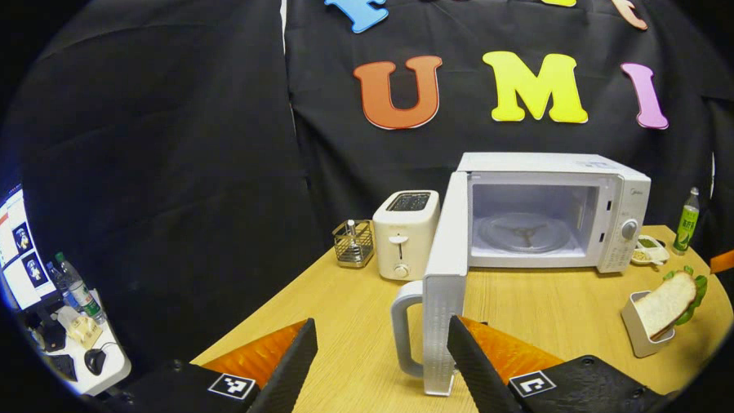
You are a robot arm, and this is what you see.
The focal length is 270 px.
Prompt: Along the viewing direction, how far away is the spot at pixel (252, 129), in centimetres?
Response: 79.8 cm.

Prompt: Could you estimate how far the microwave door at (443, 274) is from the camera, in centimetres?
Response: 15.9 cm.

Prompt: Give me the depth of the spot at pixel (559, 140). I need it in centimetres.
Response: 67.5 cm.

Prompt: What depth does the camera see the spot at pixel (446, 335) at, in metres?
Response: 0.183 m.

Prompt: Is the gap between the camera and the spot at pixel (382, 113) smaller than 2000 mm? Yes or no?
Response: Yes.

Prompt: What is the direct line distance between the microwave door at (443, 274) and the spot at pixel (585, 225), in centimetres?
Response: 48.9 cm.

